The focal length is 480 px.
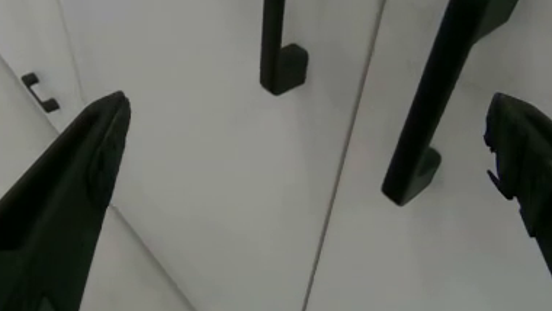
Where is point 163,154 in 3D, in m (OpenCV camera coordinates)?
(-0.119, -0.001, 0.499)

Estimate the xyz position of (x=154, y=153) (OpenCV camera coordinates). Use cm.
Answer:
(-13.4, -0.3, 52.2)

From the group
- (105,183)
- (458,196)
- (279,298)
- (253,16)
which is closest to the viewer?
(105,183)

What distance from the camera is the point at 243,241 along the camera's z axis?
0.421 metres

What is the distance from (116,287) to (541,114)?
773 millimetres

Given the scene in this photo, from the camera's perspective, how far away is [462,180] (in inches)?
7.17

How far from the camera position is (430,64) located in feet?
0.444

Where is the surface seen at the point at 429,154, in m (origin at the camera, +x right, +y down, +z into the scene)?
(0.059, 0.000, 0.184)

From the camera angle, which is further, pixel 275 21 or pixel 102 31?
pixel 102 31

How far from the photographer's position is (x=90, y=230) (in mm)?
97

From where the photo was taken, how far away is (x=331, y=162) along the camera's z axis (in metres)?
0.248

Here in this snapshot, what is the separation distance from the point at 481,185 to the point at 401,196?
0.030 meters

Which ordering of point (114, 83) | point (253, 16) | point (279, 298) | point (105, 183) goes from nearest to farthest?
point (105, 183), point (253, 16), point (279, 298), point (114, 83)

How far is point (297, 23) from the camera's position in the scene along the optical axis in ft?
0.708

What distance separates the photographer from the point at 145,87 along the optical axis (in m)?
0.446

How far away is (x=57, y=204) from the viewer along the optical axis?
8.2 cm

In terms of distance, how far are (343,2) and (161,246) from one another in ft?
1.926

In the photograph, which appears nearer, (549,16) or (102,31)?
(549,16)

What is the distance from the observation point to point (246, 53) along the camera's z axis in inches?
10.49

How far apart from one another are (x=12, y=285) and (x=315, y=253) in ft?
0.857

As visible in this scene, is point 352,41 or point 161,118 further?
point 161,118

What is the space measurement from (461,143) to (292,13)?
3.75 inches

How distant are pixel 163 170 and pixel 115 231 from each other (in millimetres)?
371
